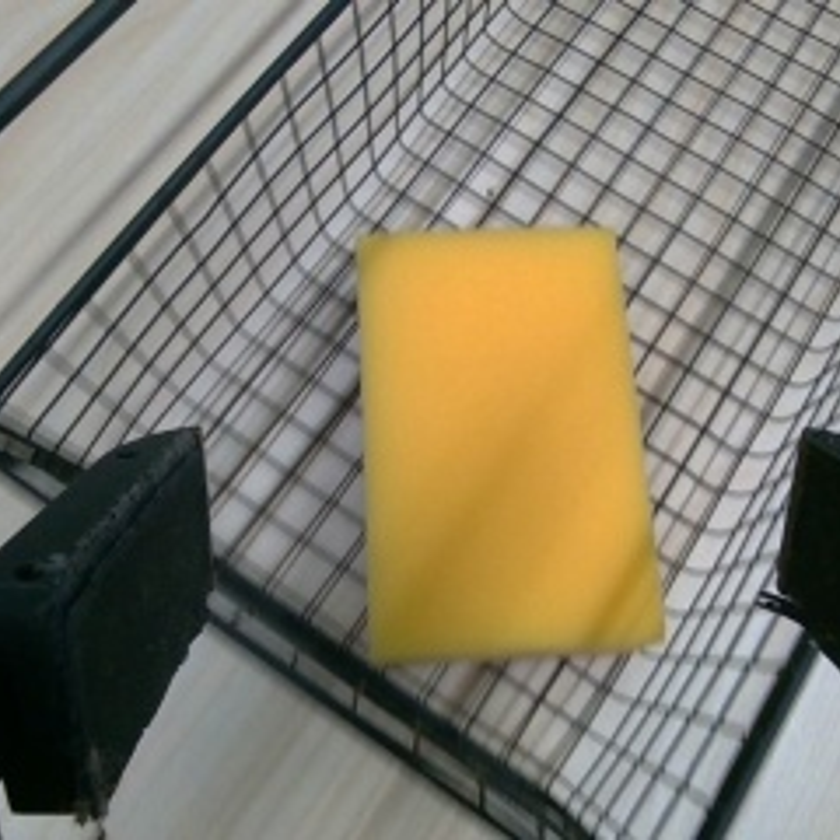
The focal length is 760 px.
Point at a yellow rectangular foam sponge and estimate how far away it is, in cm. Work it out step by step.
Position in the image: (505, 484)
Endpoints: (494, 232), (518, 652)
Apparent size = sqrt((518 - 494)^2 + (652 - 232)^2) = 421 px
Real size: about 10.4 cm
Depth = focal length * real size / apparent size = 760 * 10.4 / 421 = 18.8 cm
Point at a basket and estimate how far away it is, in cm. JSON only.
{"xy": [810, 148], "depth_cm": 24.8}
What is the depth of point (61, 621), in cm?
6.3
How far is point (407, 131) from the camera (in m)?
0.244
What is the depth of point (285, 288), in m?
0.228
